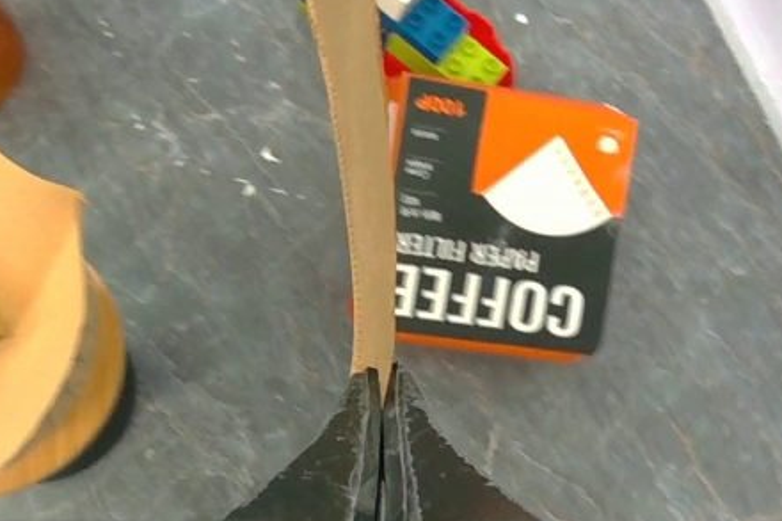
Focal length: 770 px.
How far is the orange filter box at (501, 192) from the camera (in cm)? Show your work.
Real size ≈ 13.9 cm
Opposite edges: (482, 351), (514, 92)
Apparent size = sqrt((514 - 482)^2 + (351 - 92)^2) = 261 px
Depth = focal length * real size / apparent size = 770 * 13.9 / 261 = 41.0 cm
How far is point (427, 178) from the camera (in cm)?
39.8
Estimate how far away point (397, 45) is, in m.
0.448
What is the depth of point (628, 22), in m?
0.543
